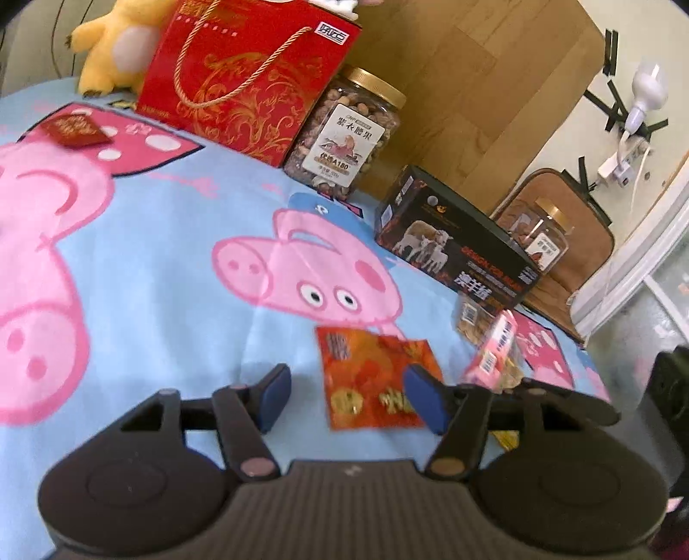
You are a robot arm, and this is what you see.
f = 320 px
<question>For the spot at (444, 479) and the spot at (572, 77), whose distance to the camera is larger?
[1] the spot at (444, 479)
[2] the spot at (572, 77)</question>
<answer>2</answer>
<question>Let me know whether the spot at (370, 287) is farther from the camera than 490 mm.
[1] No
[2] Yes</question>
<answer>1</answer>
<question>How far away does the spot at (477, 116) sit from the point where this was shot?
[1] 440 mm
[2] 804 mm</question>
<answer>1</answer>
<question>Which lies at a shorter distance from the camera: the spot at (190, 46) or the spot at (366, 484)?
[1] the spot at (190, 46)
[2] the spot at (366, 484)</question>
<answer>2</answer>
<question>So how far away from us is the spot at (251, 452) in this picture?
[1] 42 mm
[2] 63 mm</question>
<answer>2</answer>
